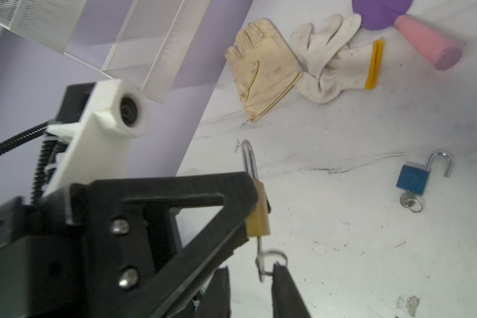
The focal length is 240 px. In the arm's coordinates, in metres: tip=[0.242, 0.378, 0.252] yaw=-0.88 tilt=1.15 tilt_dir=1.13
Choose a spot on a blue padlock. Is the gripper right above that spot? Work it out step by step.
Blue padlock: at (412, 180)
Where the gripper would land: (403, 280)
Offset right in the picture: about 0.037 m
Offset up in the picture: about 0.087 m
Picture right, in the arm's axes = (cos(yaw), sin(yaw)) = (cos(-0.88), sin(-0.88)) = (0.637, -0.771)
Picture up, in the arm's axes = (-sin(yaw), cos(yaw)) = (0.771, 0.637)
Move = offset right * picture right + offset up * picture up = 0.037 * (0.637, -0.771) + 0.087 * (0.771, 0.637) = (0.091, 0.027) m
Target = tip + move = (0.242, 0.378) + (0.091, 0.027) = (0.333, 0.405) m
Distance to move = sqrt(0.091^2 + 0.027^2) = 0.095 m
Lined up (within 0.02 m)? 0.095 >= 0.02, so no
